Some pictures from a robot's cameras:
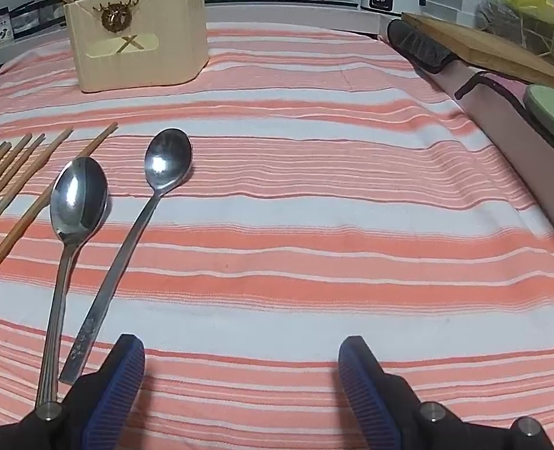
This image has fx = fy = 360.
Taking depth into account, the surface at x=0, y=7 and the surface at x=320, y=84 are 103 cm apart.
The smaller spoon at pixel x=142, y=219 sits 20 cm from the camera.
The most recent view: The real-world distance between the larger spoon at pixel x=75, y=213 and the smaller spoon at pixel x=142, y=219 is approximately 4 cm.
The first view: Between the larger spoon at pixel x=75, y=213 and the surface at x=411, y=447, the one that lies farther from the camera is the larger spoon at pixel x=75, y=213.
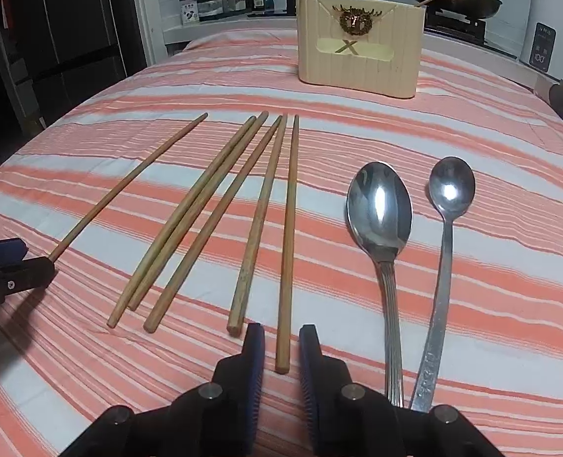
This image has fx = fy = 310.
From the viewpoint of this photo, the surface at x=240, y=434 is 6 cm away.
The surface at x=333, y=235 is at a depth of 17 cm.
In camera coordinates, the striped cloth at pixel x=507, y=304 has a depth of 13 cm.
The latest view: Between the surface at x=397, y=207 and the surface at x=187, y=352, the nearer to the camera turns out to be the surface at x=187, y=352.
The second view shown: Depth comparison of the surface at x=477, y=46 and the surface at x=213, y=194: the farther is the surface at x=477, y=46.
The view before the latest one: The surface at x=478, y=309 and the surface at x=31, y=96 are 56 cm apart.
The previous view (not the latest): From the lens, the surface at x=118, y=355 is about 9 cm away.
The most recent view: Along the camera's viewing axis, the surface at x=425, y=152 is 24 cm out.
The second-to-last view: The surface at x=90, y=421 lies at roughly 6 cm from the camera.
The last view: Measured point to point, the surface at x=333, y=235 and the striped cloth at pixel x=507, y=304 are 11 cm apart.
